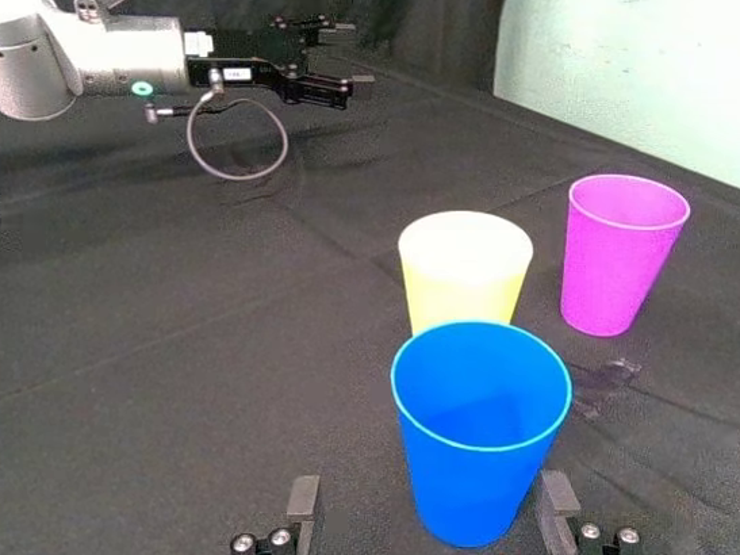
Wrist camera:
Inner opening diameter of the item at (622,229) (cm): 6
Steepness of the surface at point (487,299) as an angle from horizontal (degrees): 82
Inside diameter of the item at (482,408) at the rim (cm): 6
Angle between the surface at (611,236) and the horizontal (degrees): 85
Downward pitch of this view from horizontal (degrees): 35
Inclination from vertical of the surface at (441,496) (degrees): 7
